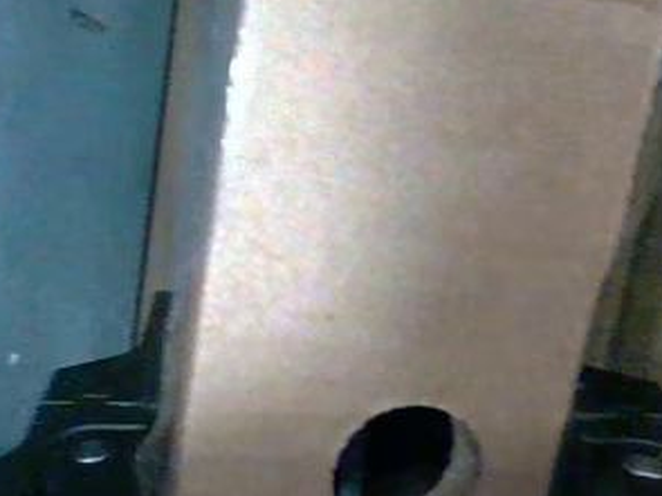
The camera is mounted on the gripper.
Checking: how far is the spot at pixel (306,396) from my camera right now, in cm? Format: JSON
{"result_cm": 11.5}
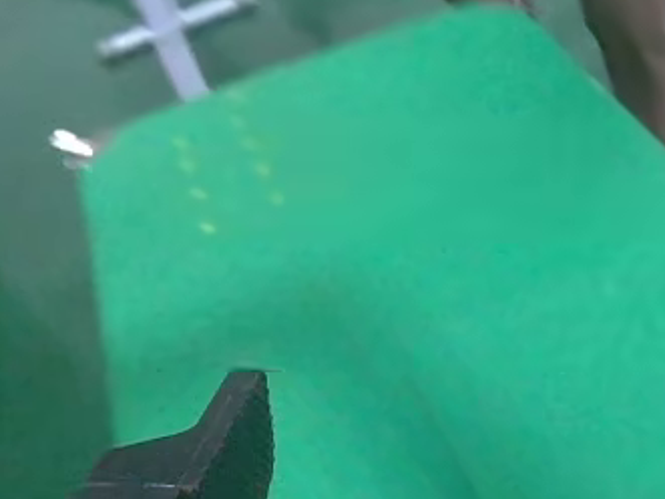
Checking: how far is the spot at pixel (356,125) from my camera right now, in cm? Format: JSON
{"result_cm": 104.7}
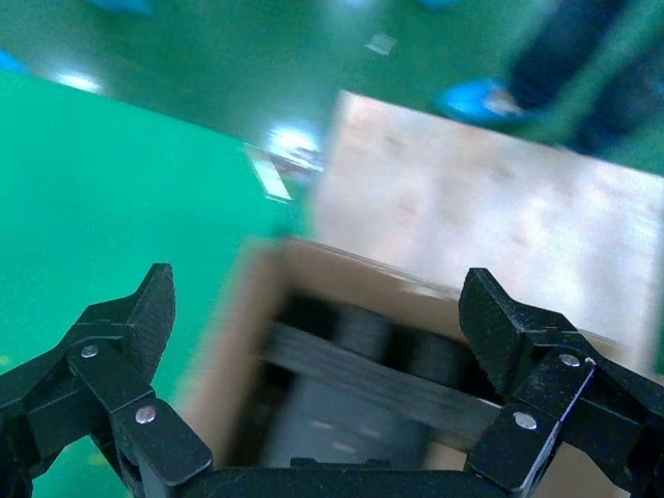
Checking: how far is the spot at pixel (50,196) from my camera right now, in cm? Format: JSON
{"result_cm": 55.7}
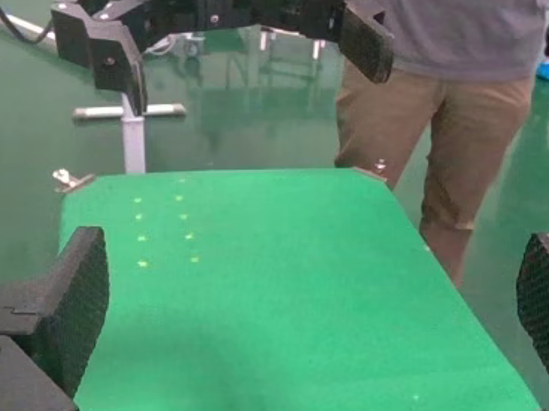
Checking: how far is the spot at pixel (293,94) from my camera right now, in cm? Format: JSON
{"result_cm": 331.4}
